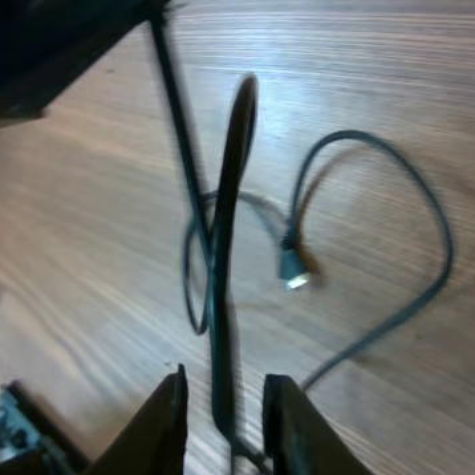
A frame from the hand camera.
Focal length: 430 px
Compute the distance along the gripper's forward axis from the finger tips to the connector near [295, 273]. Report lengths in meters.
Around 0.214 meters forward.
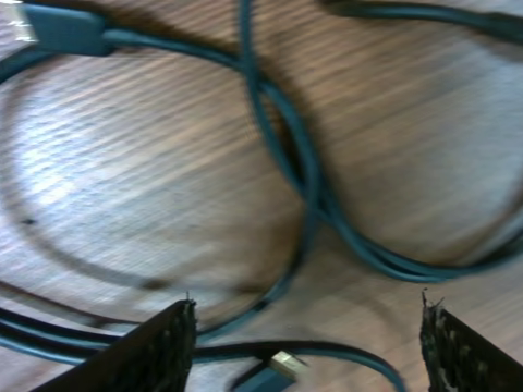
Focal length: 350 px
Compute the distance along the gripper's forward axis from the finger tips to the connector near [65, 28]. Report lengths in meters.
Around 0.046 meters forward.
